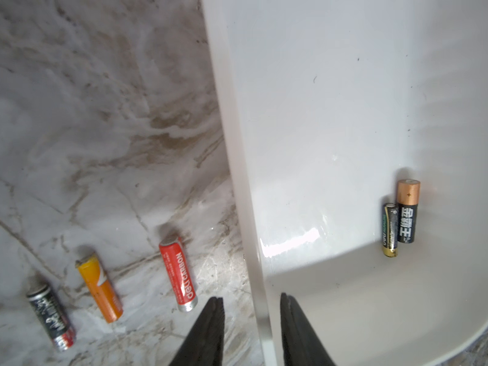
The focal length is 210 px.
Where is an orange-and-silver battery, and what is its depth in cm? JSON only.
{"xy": [91, 270], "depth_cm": 12.4}
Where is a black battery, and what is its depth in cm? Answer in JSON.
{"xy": [42, 299], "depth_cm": 12.1}
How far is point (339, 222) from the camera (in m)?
0.17
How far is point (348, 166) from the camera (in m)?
0.16
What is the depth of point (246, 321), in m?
0.17
